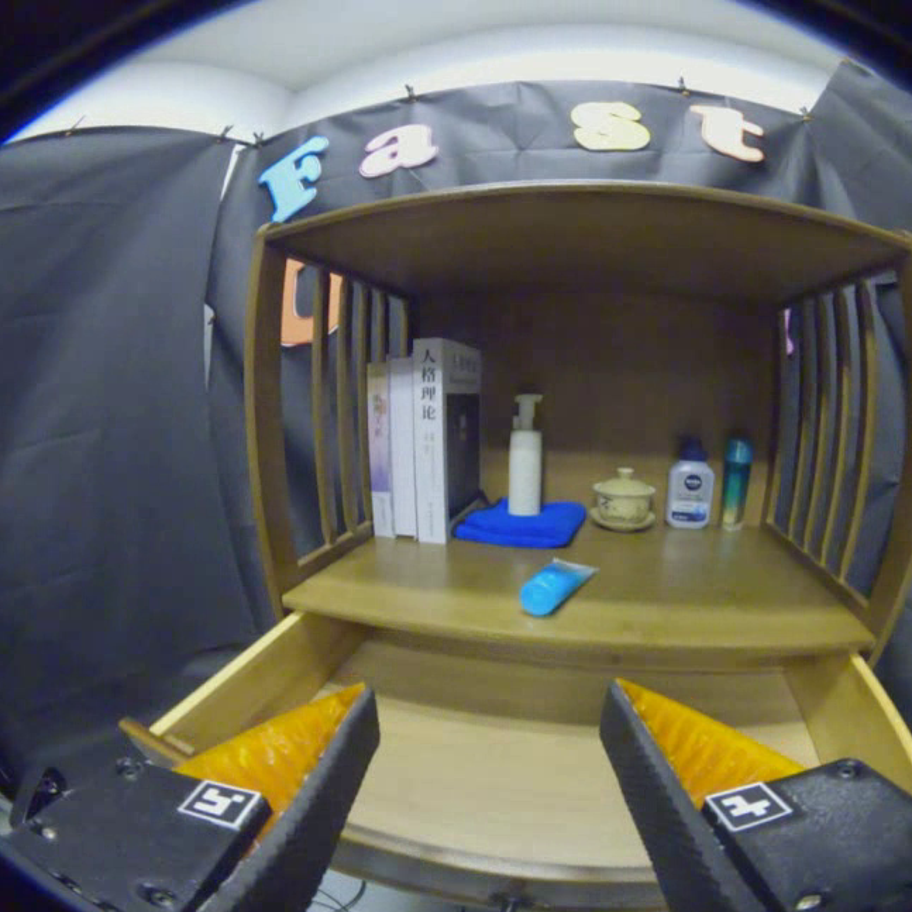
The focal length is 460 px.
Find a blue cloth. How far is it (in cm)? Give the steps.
Location: (491, 526)
Edge pixels: (463, 521), (580, 526)
Size in the image = √((580 − 463)² + (526 − 521)²) = 117 px
Real size ≈ 14.3 cm
Depth = focal length × real size ÷ size in the image = 460 × 14.3 ÷ 117 = 56.2 cm
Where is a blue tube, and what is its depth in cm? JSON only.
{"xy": [560, 580], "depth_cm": 37.2}
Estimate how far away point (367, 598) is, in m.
0.381
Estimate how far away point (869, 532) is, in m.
0.761
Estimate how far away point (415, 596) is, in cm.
38.9
